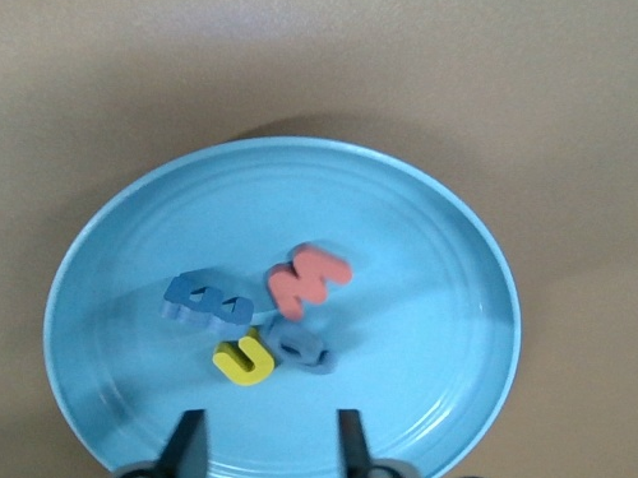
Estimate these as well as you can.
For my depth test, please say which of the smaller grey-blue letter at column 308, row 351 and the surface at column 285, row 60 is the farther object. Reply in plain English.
I think the smaller grey-blue letter at column 308, row 351.

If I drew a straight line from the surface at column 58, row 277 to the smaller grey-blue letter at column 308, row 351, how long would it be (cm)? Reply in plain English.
About 10.6cm.

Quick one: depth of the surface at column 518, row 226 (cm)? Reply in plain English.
It's roughly 21.5cm from the lens.

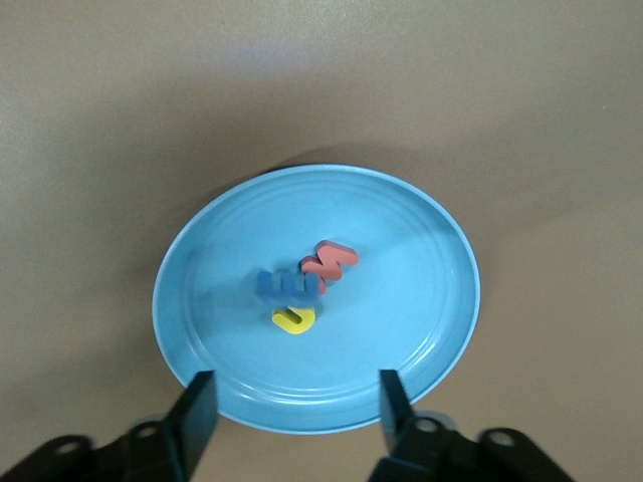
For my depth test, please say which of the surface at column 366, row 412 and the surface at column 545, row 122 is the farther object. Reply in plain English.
I think the surface at column 366, row 412.

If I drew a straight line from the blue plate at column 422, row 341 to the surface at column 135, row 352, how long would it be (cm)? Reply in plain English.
About 19.8cm.

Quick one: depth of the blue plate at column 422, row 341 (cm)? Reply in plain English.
It's roughly 27.1cm from the lens.

